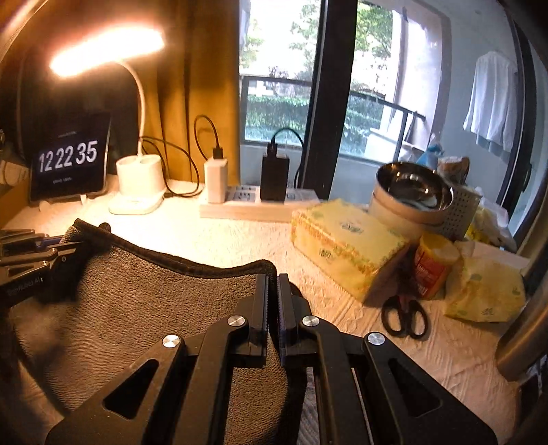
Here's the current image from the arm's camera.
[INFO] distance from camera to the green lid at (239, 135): no green lid in this image
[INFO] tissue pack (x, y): (343, 243)
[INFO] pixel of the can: (432, 264)
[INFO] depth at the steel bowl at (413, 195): 0.250 m
